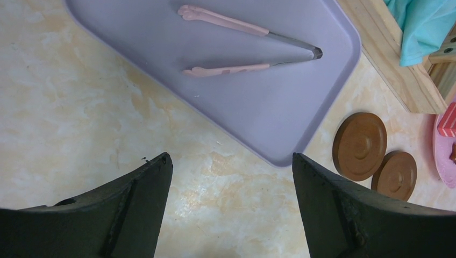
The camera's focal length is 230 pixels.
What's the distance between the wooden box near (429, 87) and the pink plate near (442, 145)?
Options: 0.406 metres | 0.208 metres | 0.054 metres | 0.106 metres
0.208 metres
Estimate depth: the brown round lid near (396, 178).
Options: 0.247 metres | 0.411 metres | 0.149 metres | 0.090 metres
0.411 metres
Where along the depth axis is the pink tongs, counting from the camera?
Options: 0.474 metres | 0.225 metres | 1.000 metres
0.225 metres
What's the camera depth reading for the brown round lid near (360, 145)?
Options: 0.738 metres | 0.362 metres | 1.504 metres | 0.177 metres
0.362 metres
